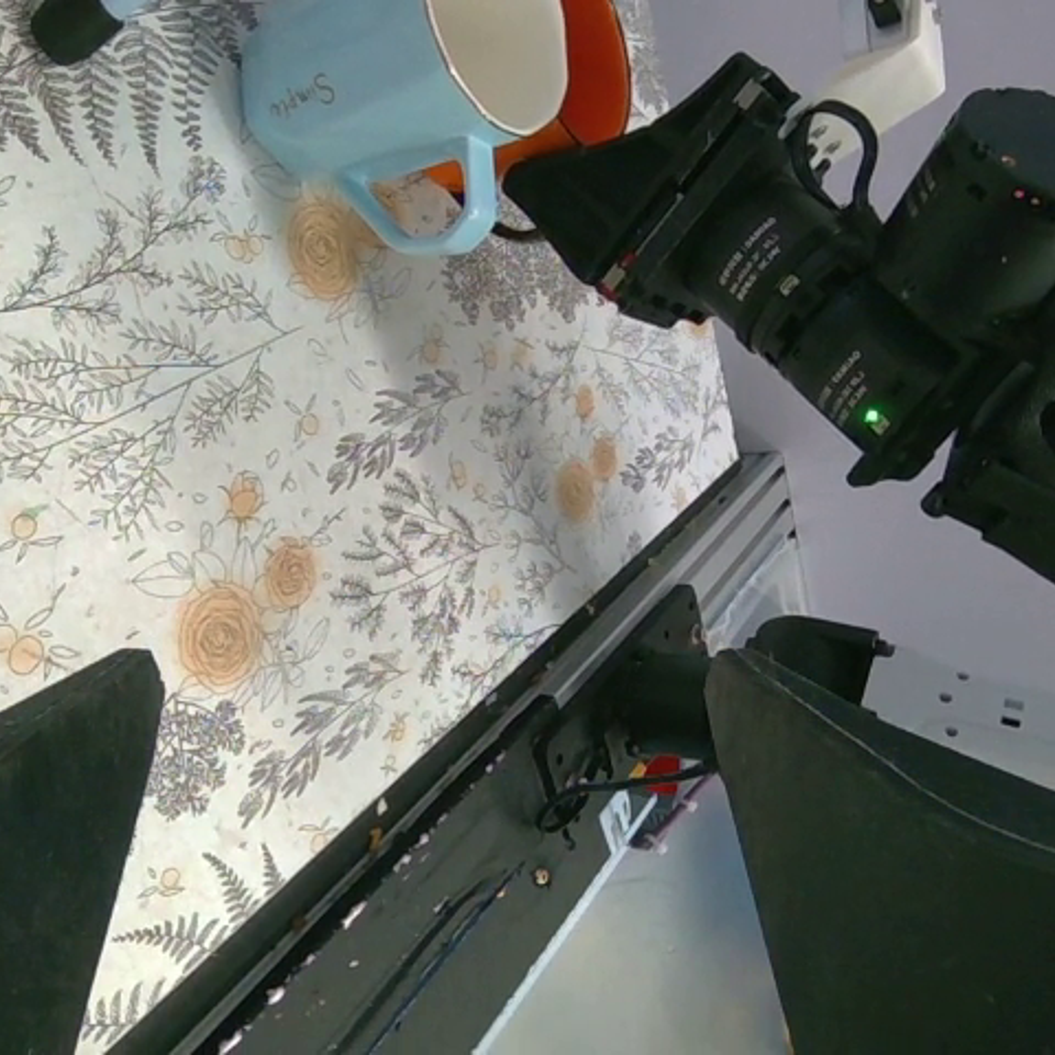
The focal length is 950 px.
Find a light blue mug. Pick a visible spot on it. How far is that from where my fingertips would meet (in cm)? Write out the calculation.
Where the fingertips would meet: at (439, 657), depth ≈ 14.9 cm
Light blue mug: at (392, 86), depth ≈ 31.9 cm
Forward = object depth - fingertip depth = 31.9 - 14.9 = 17.0 cm
Right of the fingertips ≈ -1.8 cm
Down from the fingertips ≈ -17.2 cm
Straight-line distance = √(forward² + right² + down²) = √(17.0² + (-1.8)² + (-17.2)²) = 24.3 cm
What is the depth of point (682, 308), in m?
0.401
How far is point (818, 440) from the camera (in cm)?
78.3
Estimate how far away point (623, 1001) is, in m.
0.590
